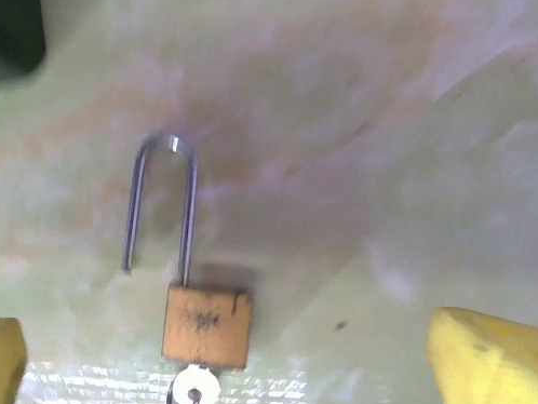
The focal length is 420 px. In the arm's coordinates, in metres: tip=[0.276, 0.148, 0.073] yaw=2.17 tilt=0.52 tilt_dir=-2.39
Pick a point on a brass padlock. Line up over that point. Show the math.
Brass padlock: pixel (207, 320)
Where the gripper would land: (239, 281)
Offset right in the image ≈ -0.010 m
Offset up in the image ≈ -0.010 m
Image right, in the arm's axes = (cos(yaw), sin(yaw)) = (cos(2.17), sin(2.17)) = (-0.564, 0.826)
Image up, in the arm's axes = (-sin(yaw), cos(yaw)) = (-0.826, -0.564)
Move = offset right · image right + offset up · image up = -0.010 · (-0.564, 0.826) + (-0.010) · (-0.826, -0.564) = (0.014, -0.003) m
Goal = tip + move = (0.276, 0.148) + (0.014, -0.003) = (0.290, 0.145) m
Distance to move = √(0.014² + (-0.003)²) = 0.014 m
Already lined up (within 0.02 m)? 0.014 < 0.02, so yes
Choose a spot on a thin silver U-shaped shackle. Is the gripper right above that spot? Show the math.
Thin silver U-shaped shackle: pixel (166, 140)
Where the gripper would land: (239, 281)
Offset right in the image ≈ -0.026 m
Offset up in the image ≈ 0.054 m
Image right, in the arm's axes = (cos(yaw), sin(yaw)) = (cos(2.17), sin(2.17)) = (-0.564, 0.826)
Image up, in the arm's axes = (-sin(yaw), cos(yaw)) = (-0.826, -0.564)
Move = offset right · image right + offset up · image up = -0.026 · (-0.564, 0.826) + 0.054 · (-0.826, -0.564) = (-0.030, -0.052) m
Goal = tip + move = (0.276, 0.148) + (-0.030, -0.052) = (0.246, 0.096) m
Distance to move = √((-0.030)² + (-0.052)²) = 0.060 m
Lined up (within 0.02 m)? 0.060 ≥ 0.02, so no
